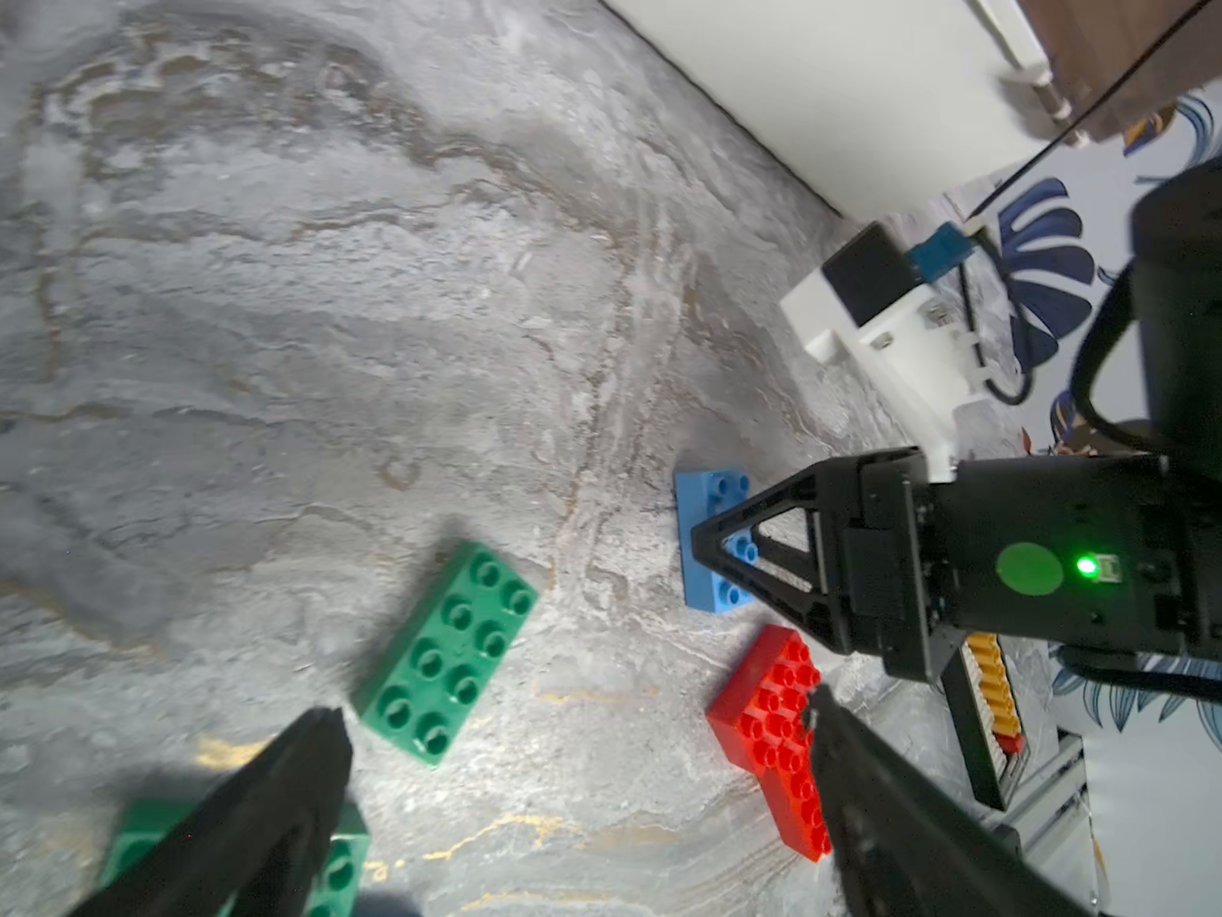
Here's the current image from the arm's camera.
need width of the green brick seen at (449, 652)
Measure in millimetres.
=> 35 millimetres
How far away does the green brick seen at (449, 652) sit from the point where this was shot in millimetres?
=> 179 millimetres
